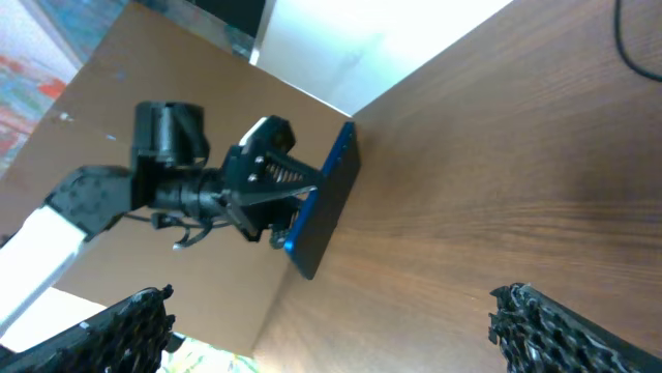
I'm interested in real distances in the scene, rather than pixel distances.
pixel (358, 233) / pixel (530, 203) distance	37.6 cm.
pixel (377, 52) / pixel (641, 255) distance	68.9 cm.
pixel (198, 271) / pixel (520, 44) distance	91.3 cm.
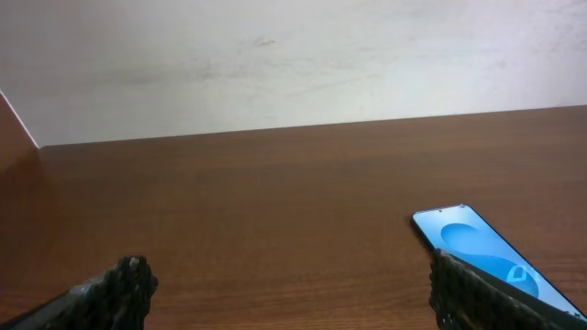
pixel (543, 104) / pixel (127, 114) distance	84.6 cm.
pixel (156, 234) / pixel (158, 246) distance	2.4 cm.
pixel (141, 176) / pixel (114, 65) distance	23.0 cm.
